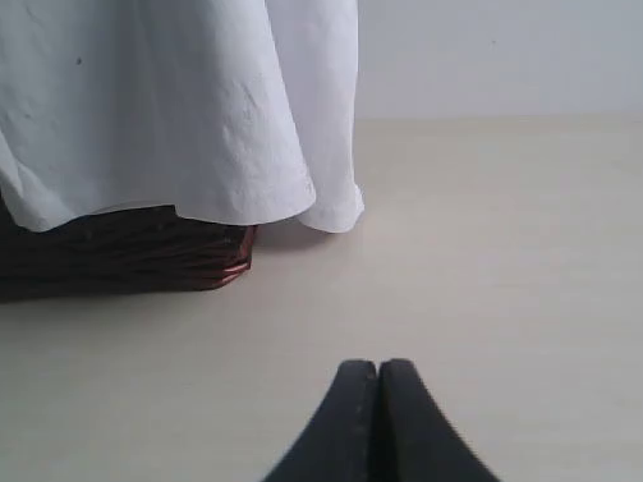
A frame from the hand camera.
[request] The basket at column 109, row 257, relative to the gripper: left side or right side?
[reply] Left!
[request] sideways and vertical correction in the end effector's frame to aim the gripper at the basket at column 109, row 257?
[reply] The gripper should go 0.174 m to the left and 0.093 m down.
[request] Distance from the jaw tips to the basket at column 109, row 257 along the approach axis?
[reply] Still 0.294 m.
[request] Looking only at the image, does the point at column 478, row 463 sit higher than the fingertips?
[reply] No.
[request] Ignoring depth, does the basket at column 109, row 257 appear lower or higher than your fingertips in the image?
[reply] In the image, the basket at column 109, row 257 appears higher than the fingertips.
